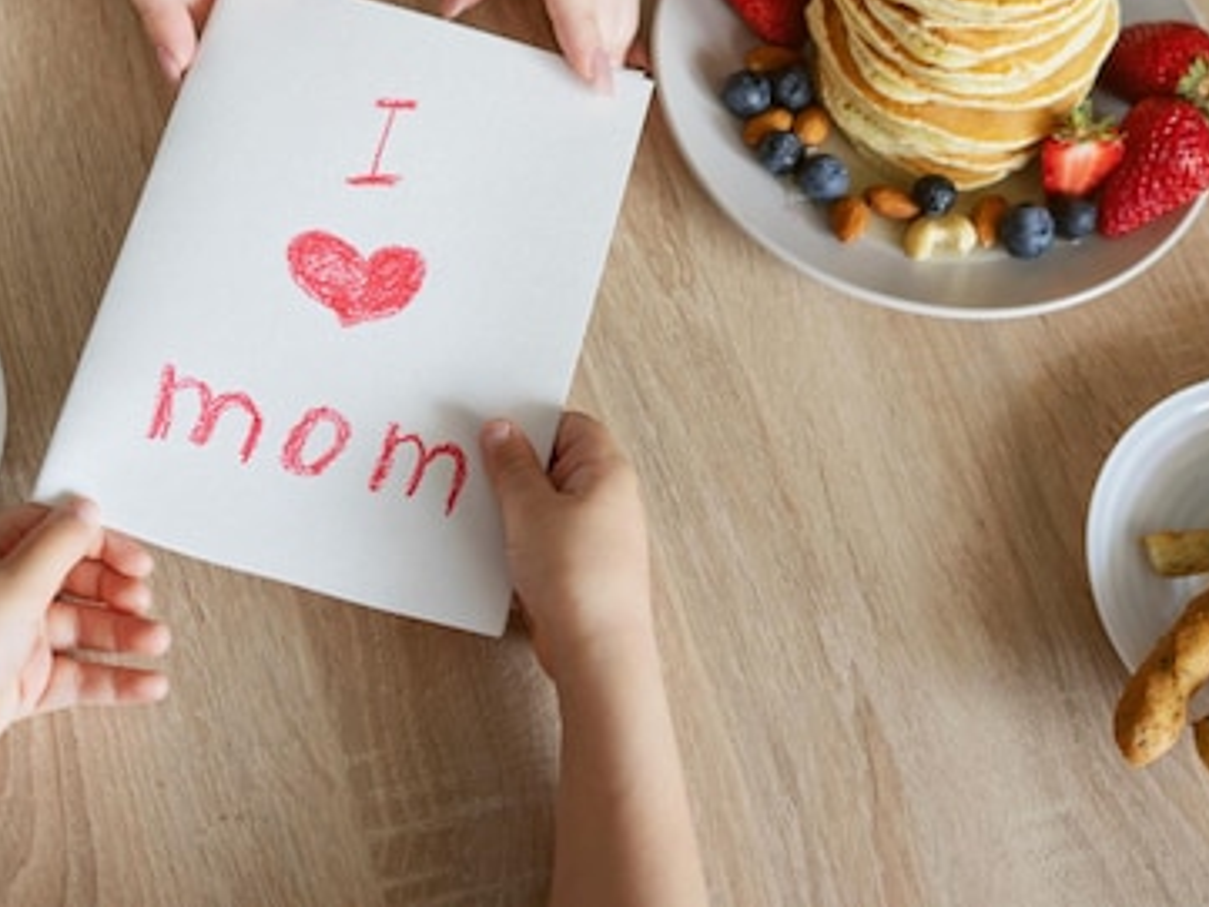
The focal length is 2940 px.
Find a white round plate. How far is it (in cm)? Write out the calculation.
Location: (879, 256)
Edge pixels: (658, 48), (1133, 276)
Span in pixels = sqrt((1133 - 658)**2 + (276 - 48)**2) = 527 px
Real span ~ 19.1 cm
Depth = focal length * real span / span in pixels = 2940 * 19.1 / 527 = 106.6 cm
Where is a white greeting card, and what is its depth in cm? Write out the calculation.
Location: (346, 296)
Edge pixels: (232, 563), (460, 28)
Span in pixels = sqrt((460 - 232)**2 + (563 - 28)**2) = 582 px
Real span ~ 20.2 cm
Depth = focal length * real span / span in pixels = 2940 * 20.2 / 582 = 102.0 cm
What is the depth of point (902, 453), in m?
1.037
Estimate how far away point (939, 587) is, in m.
1.014
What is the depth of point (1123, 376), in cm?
106.0
